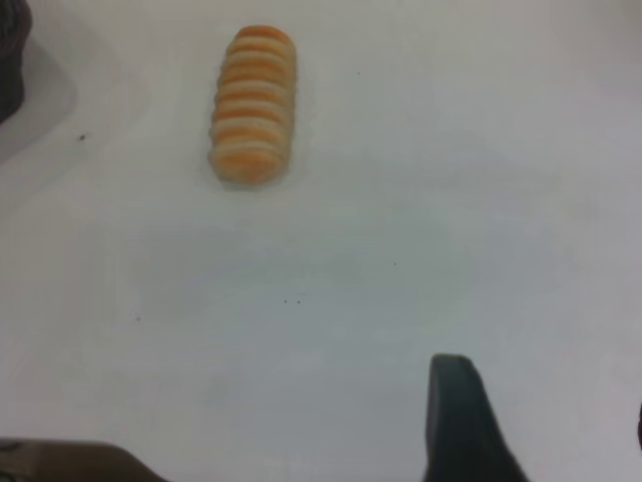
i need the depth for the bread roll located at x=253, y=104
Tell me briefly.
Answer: Measured from the camera, the bread roll located at x=253, y=104 is 47.3cm away.
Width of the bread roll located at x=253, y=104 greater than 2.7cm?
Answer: yes
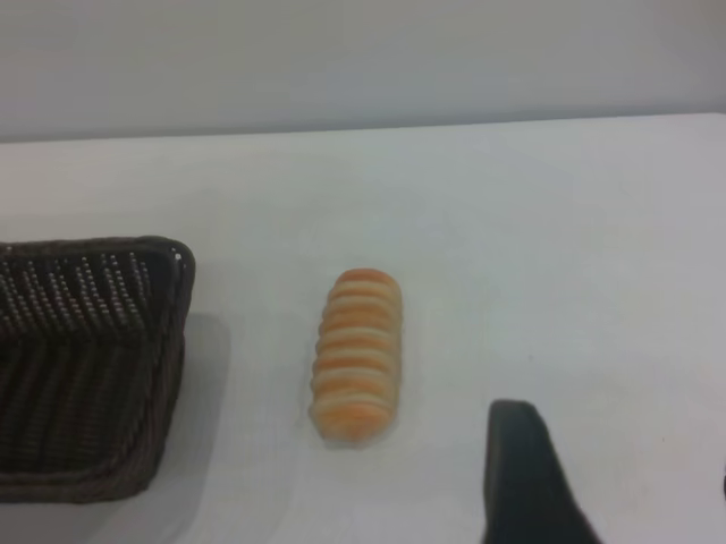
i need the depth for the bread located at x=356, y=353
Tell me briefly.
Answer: Measured from the camera, the bread located at x=356, y=353 is 49.5cm away.
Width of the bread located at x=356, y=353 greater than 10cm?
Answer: no
